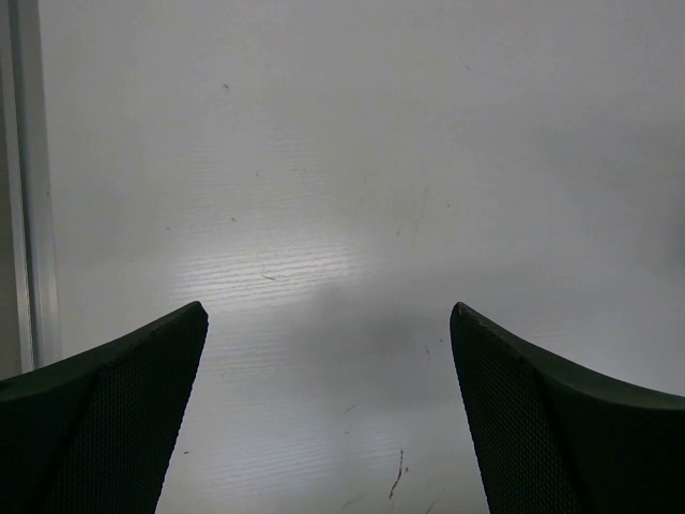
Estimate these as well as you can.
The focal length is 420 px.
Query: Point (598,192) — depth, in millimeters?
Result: roughly 369 millimeters
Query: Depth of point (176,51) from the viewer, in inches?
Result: roughly 14.1 inches
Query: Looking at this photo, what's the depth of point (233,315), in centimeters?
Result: roughly 34.7 centimeters
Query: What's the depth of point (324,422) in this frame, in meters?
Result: roughly 0.344 meters
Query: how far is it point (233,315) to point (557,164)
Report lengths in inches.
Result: roughly 12.2 inches
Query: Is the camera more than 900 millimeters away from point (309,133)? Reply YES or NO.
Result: NO
